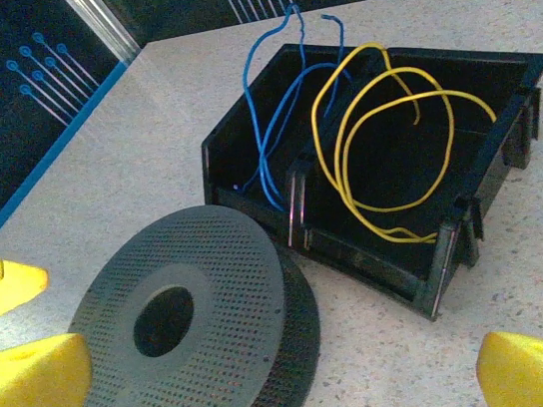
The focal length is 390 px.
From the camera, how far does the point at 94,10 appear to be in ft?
2.555

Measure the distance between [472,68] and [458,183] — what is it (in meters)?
0.087

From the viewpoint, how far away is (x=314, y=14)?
22.57 inches

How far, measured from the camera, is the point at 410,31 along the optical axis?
1.481 feet

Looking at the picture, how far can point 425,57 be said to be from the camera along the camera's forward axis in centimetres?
30.6

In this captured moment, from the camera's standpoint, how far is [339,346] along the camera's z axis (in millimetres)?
284

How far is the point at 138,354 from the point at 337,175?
0.191 m

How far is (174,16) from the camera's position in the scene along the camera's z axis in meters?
0.724

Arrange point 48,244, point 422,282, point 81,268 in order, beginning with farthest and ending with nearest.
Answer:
1. point 48,244
2. point 81,268
3. point 422,282

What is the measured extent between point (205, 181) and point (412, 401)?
0.254m

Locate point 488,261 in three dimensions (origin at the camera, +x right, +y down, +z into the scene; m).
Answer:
(0.152, 0.041, 0.269)

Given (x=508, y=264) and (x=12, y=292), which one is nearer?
(x=508, y=264)

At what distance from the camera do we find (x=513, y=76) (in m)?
0.267

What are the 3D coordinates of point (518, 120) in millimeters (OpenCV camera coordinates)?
(160, -54, 249)

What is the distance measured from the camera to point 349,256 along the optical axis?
284 millimetres

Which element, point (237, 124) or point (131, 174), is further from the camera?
point (131, 174)

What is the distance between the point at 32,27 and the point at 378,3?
2.019ft

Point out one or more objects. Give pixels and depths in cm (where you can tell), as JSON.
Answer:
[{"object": "black bin", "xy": [425, 274], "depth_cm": 24.3}, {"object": "perforated spool", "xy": [226, 265], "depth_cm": 28.7}, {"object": "yellow cable", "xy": [338, 160]}]
